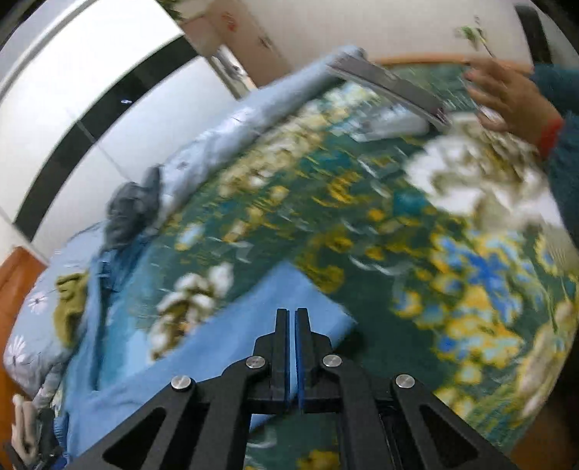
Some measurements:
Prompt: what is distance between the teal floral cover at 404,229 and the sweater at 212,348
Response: ~19.3 centimetres

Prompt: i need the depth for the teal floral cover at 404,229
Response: ~17.3 centimetres

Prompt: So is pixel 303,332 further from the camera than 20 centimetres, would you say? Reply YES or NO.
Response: NO

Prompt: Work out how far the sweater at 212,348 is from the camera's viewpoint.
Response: ~18.4 centimetres

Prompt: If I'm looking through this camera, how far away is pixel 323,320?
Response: ~15.5 centimetres

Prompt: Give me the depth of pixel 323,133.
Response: ~38.1 centimetres

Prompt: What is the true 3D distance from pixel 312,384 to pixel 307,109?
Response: ~59.4 centimetres

